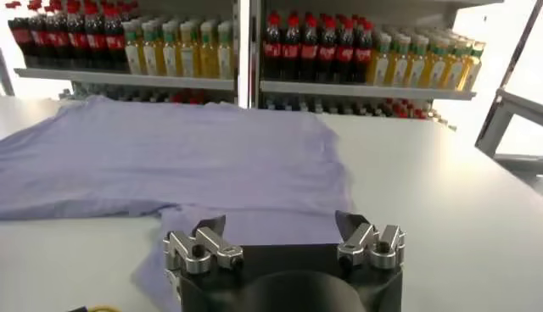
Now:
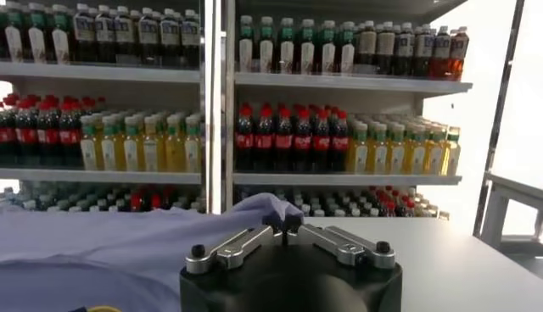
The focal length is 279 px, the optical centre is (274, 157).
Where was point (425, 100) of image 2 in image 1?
[459, 11]
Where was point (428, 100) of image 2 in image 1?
[462, 11]
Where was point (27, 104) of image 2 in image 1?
[73, 9]
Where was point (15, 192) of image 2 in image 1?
[71, 93]
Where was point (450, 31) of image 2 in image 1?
out of view
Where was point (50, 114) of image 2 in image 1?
[95, 20]
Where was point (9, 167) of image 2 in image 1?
[68, 69]
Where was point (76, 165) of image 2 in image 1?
[123, 70]
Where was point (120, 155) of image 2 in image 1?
[161, 61]
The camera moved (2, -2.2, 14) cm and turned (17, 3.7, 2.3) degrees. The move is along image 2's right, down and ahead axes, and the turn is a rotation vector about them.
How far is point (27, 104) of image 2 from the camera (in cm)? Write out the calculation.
Same point in image 1: (73, 9)
Lens distortion: small
With the camera's turn undone = (73, 9) rotated by (-17, -3.7, -2.3) degrees = (63, 106)
Disparity in x = 63 - 27 = 36 px
Pixels from centre = 63 - 274 = -211 px
Depth = (focal length * move right - pixels from centre * move ahead) / disparity = (279 * 2 - (-211) * 14) / 36 = (558 - (-2954)) / 36 = 3512 / 36 = 97.6 cm
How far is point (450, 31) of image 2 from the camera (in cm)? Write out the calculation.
Same point in image 1: out of view, so can't triangulate
Depth ≈ 102.5 cm
